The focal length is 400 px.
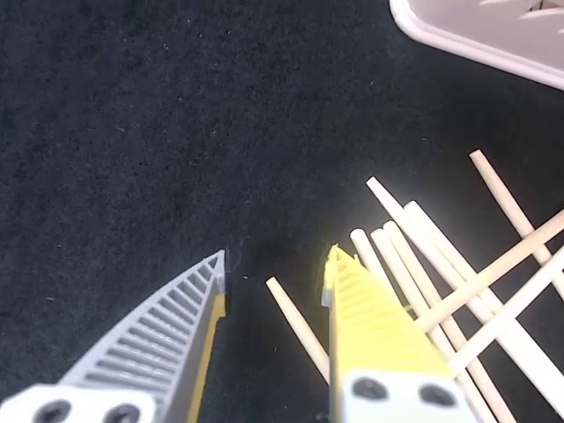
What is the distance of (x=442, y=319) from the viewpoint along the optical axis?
0.147 m

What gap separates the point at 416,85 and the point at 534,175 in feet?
0.198

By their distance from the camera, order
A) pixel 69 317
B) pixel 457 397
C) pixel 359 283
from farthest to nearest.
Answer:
pixel 69 317 → pixel 359 283 → pixel 457 397

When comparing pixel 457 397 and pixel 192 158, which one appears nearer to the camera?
pixel 457 397

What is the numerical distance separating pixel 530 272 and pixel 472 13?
10.0 centimetres

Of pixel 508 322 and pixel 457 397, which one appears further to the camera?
pixel 508 322

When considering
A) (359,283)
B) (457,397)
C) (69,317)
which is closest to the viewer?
(457,397)

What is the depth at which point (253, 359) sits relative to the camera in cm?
14.6

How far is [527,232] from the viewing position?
0.516ft

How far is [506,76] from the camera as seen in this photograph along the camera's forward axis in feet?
0.543

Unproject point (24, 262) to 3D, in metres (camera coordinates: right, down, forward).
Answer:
(-0.088, 0.020, 0.142)

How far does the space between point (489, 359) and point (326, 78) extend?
125 millimetres

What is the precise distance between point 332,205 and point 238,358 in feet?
0.217

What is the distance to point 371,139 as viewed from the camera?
0.158 m

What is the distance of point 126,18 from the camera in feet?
0.503

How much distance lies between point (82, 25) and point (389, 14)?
0.120 m

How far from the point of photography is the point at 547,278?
15.2cm

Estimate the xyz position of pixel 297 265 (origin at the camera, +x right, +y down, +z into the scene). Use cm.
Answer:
(1.0, 2.2, 15.1)

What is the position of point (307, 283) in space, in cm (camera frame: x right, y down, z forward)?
(1.3, 2.9, 15.1)

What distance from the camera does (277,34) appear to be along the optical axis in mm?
159

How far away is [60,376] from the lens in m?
0.140

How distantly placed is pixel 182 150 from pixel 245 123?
0.085 ft
